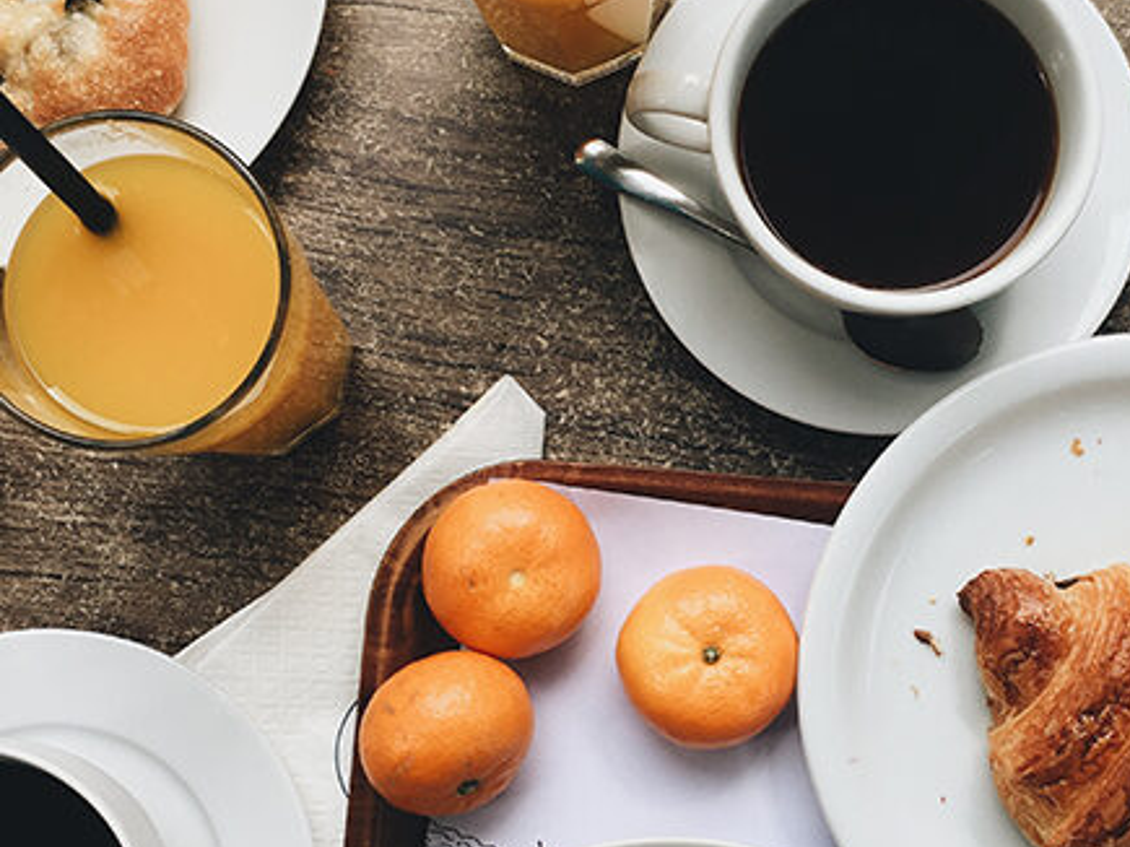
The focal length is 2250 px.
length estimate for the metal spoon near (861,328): 0.127 meters.
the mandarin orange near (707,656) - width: 0.051 meters.
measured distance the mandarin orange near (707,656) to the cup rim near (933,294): 0.122 meters.
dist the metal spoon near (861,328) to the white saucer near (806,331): 0.018 meters.
